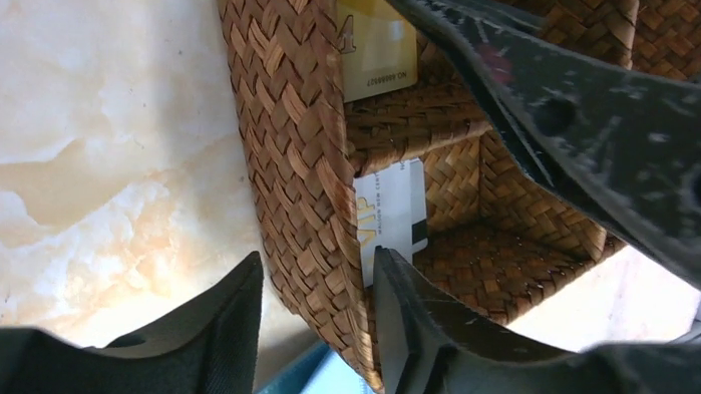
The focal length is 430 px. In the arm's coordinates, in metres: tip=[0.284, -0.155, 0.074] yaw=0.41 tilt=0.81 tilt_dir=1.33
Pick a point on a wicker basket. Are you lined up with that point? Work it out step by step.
Wicker basket: at (634, 13)
Going straight down, the gripper lands at: (324, 259)
Error right in the image ≈ 0.139 m
Error up in the image ≈ 0.088 m
Image right, in the arm's axes = (cos(yaw), sin(yaw)) = (cos(0.41), sin(0.41)) = (0.917, 0.399)
Image up, in the arm's axes = (-sin(yaw), cos(yaw)) = (-0.399, 0.917)
Move = error right · image right + error up · image up = 0.139 · (0.917, 0.399) + 0.088 · (-0.399, 0.917) = (0.092, 0.136) m
Goal = tip + move = (0.284, -0.155) + (0.092, 0.136) = (0.376, -0.019) m
Length of the move = √(0.092² + 0.136²) = 0.164 m
Lined up (within 0.02 m)? 0.164 ≥ 0.02, so no
